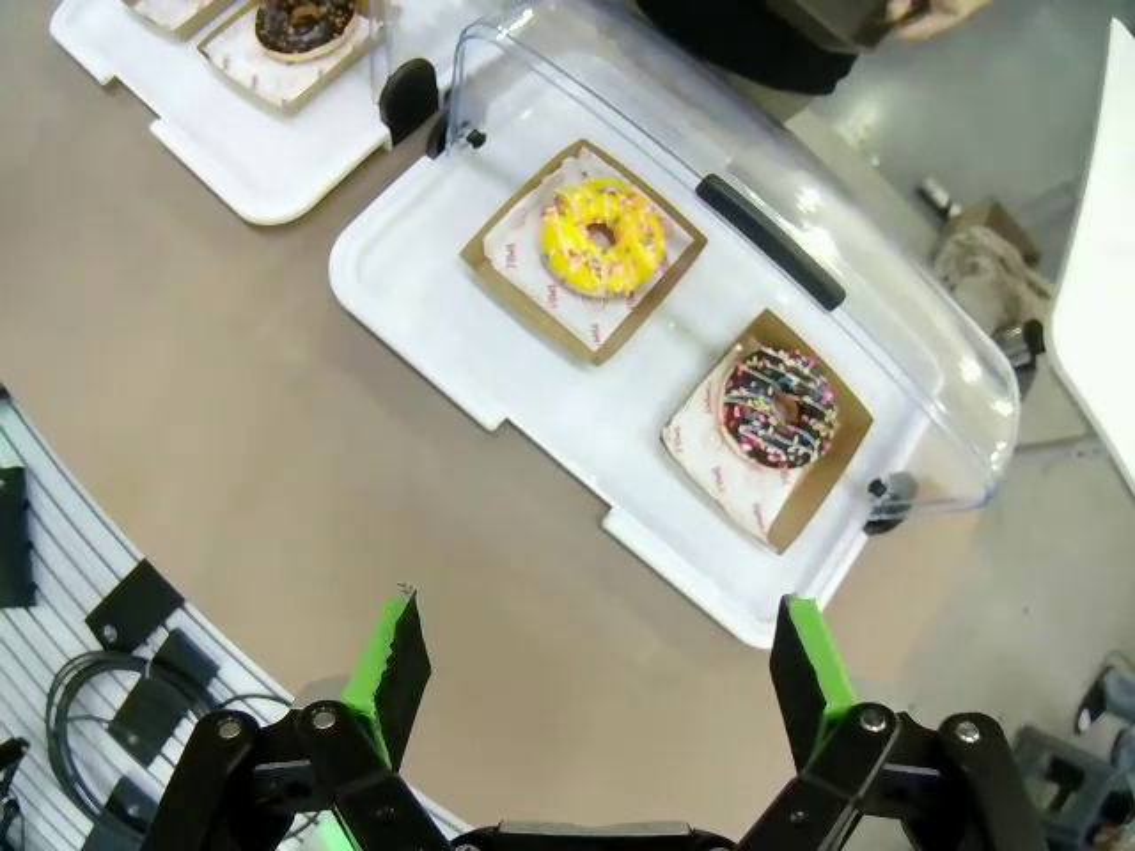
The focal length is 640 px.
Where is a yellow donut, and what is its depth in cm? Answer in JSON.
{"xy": [605, 211], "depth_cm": 45.6}
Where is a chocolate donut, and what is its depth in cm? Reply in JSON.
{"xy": [777, 399], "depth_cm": 46.5}
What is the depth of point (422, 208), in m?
0.461
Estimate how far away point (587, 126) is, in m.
0.495
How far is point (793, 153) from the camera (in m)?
0.315
